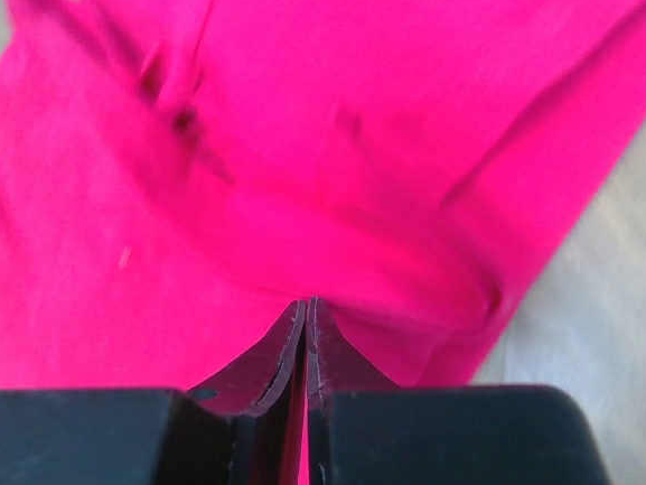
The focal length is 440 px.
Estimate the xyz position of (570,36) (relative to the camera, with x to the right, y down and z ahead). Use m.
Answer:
(0.092, -0.077, 0.164)

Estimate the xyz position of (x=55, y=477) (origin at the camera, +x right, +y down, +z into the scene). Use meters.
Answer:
(-0.018, 0.016, 0.030)

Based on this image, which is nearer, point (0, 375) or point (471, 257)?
point (471, 257)

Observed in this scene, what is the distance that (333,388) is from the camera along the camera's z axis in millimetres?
76

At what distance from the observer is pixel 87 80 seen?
18.3cm

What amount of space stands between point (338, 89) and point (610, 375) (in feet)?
0.528

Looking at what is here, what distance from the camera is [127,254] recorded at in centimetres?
21.6

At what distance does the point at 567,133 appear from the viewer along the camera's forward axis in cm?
16.7

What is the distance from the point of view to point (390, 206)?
0.574 feet

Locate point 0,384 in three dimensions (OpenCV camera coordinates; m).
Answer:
(-0.178, 0.078, 0.239)

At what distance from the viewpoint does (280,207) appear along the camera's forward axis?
18.4 cm

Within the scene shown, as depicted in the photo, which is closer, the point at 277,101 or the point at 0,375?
the point at 277,101

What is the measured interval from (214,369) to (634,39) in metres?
0.217

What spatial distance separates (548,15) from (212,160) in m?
0.147

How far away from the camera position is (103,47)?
7.51 inches

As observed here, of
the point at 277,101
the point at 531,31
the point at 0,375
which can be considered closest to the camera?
the point at 531,31

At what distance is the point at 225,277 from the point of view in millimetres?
199

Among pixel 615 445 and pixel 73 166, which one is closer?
pixel 615 445

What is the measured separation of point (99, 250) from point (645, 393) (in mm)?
248

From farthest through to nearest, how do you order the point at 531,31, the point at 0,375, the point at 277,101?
the point at 0,375
the point at 277,101
the point at 531,31

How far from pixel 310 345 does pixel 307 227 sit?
8.1 centimetres

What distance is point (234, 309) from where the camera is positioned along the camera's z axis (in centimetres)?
20.5
